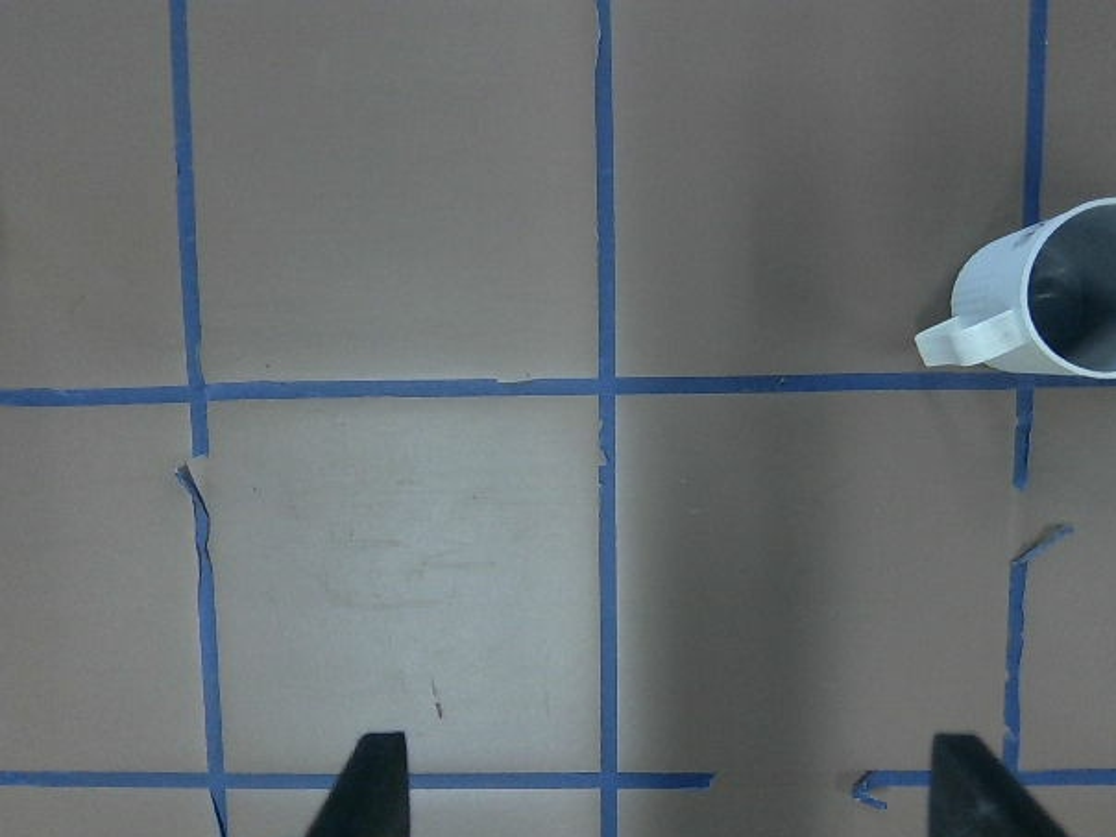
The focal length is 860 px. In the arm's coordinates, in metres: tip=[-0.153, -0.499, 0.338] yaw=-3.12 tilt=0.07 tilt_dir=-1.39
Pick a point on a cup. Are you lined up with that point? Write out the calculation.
Cup: at (1081, 292)
Spot straight below the gripper: (629, 518)
Offset right in the picture ≈ 0.258 m
Offset up in the picture ≈ 0.124 m
Picture right, in the arm's axes = (cos(yaw), sin(yaw)) = (cos(-3.12), sin(-3.12)) = (-1.000, -0.022)
Picture up, in the arm's axes = (-sin(yaw), cos(yaw)) = (0.022, -1.000)
Move = offset right · picture right + offset up · picture up = 0.258 · (-1.000, -0.022) + 0.124 · (0.022, -1.000) = (-0.255, -0.130) m
New position = tip + move = (-0.153, -0.499) + (-0.255, -0.130) = (-0.408, -0.629) m
Length of the move = √((-0.255)² + (-0.130)²) = 0.286 m
Lined up (within 0.02 m)? 0.286 ≥ 0.02, so no
